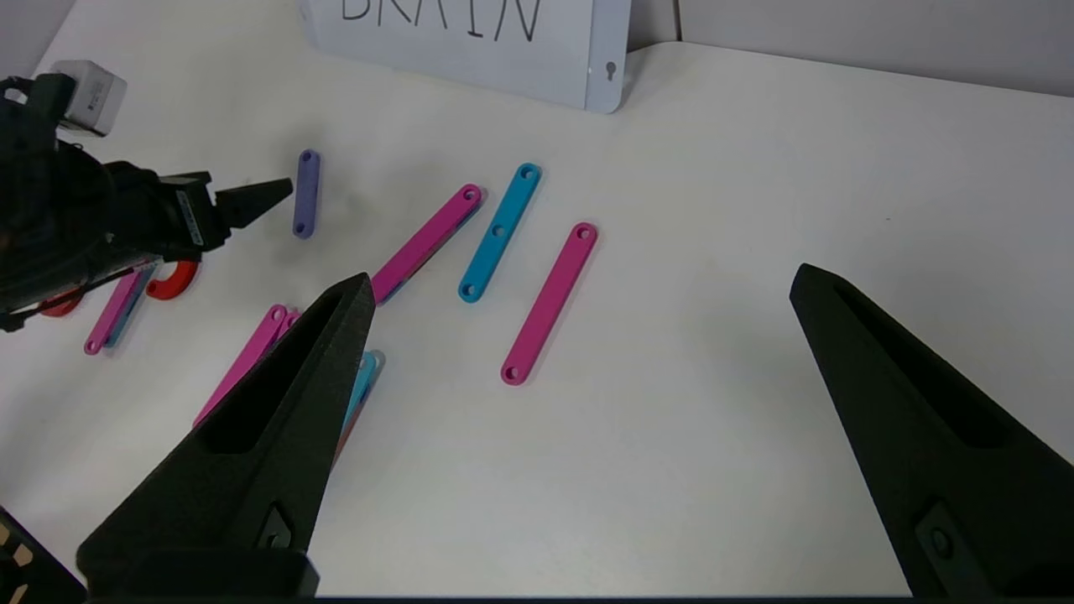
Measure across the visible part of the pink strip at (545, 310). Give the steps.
Actual size ≈ 13.1 cm
Edges: (508, 384), (590, 223)
Size in the image = √((590 − 508)² + (384 − 223)²) = 181 px
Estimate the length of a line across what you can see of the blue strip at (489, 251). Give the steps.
Actual size ≈ 12.0 cm
Edges: (465, 300), (534, 164)
Size in the image = √((534 − 465)² + (300 − 164)²) = 153 px
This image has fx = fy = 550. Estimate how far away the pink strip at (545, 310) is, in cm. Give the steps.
Depth = focal length × actual size / size in the image = 550 × 13.1 / 181 = 39.8 cm
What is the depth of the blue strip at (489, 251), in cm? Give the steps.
Depth = focal length × actual size / size in the image = 550 × 12.0 / 153 = 43.1 cm
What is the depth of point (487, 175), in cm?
44.7
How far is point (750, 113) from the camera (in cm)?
39.0
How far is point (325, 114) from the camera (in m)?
0.523
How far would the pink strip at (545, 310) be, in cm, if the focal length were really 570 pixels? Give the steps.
Depth = focal length × actual size / size in the image = 570 × 13.1 / 181 = 41.3 cm
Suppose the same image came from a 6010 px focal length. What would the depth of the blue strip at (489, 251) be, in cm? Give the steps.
Depth = focal length × actual size / size in the image = 6010 × 12.0 / 153 = 471.4 cm
